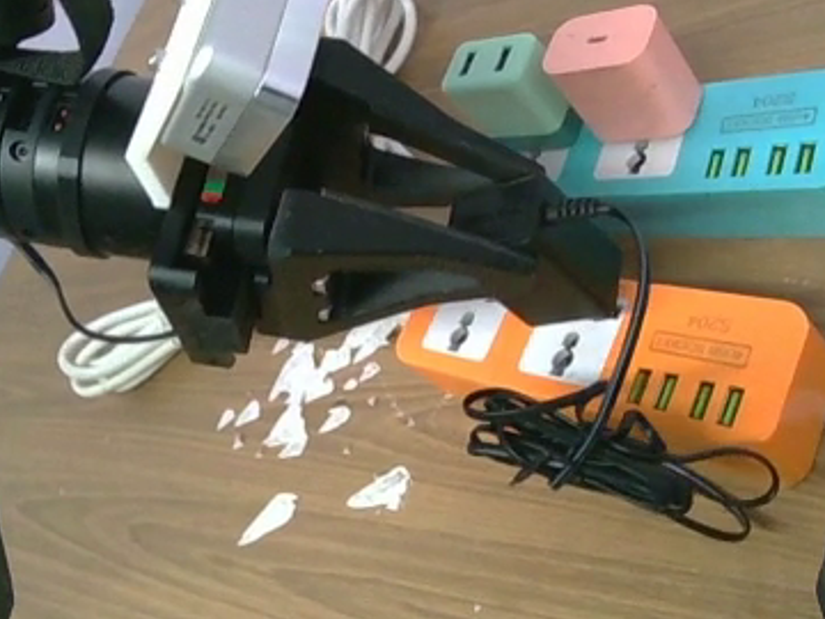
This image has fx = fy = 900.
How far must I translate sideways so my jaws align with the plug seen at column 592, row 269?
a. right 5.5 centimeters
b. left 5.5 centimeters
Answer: a
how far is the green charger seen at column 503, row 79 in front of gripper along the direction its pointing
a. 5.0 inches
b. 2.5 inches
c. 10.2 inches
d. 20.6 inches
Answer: c
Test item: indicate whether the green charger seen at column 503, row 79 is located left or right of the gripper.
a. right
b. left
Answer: a
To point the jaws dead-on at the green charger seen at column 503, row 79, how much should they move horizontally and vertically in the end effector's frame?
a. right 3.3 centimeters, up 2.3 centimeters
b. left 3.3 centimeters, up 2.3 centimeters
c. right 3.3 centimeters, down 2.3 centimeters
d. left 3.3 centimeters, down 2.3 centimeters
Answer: c
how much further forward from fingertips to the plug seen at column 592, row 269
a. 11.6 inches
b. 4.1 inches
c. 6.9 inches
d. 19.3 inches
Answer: c
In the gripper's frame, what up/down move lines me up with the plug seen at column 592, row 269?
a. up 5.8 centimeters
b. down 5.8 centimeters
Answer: b
